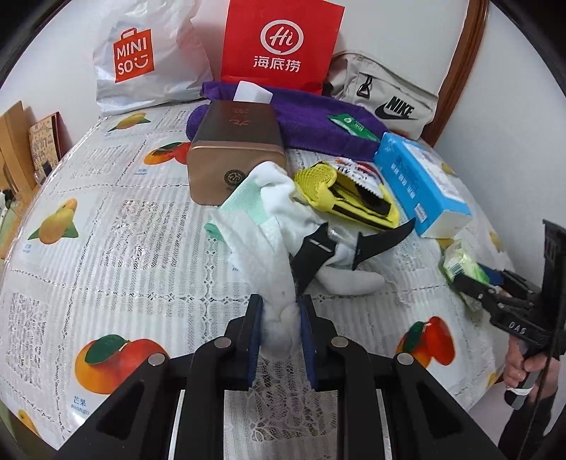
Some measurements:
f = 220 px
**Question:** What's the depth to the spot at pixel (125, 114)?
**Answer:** I'd say 11.5 inches.

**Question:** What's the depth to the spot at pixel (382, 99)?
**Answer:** I'd say 15.4 inches.

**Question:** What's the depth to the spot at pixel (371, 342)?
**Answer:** I'd say 5.7 inches.

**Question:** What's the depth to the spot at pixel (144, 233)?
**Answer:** I'd say 6.3 inches.

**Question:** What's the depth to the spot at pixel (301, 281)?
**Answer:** I'd say 6.2 inches.

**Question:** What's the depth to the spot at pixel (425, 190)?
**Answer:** I'd say 8.2 inches.

